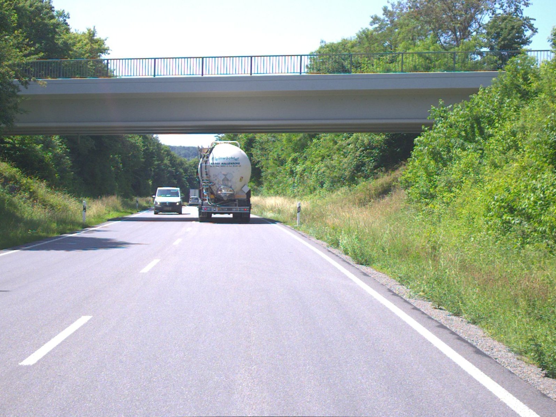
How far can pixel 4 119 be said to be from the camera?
51.5 metres

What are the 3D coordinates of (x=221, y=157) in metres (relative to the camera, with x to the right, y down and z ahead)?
(-2.63, -2.38, 55.40)

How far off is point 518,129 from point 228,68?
21.5 m

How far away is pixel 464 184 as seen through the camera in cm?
4353

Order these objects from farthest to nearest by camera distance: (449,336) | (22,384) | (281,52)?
(281,52) > (449,336) > (22,384)

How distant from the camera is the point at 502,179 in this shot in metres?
39.8

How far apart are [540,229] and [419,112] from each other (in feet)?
99.2

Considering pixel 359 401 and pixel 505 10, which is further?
pixel 505 10

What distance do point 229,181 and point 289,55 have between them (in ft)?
26.8

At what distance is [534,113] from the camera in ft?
145

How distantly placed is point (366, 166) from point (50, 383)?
65.8 m

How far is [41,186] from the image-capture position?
238 ft

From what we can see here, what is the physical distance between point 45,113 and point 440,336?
174 feet

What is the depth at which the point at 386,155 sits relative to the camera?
7235 cm

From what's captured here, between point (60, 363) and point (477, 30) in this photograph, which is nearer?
point (60, 363)

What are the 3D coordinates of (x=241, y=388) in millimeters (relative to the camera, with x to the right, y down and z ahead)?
(-281, 1372, 9146)

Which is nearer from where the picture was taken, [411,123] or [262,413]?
[262,413]

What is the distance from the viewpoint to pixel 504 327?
1355 centimetres

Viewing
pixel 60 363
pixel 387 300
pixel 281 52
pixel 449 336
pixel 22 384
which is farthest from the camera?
pixel 281 52

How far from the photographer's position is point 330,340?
12126mm

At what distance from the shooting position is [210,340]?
1211cm

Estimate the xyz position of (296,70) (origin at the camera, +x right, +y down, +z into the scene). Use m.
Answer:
(0.93, -6.83, 59.41)

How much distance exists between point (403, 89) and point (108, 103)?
15616 millimetres
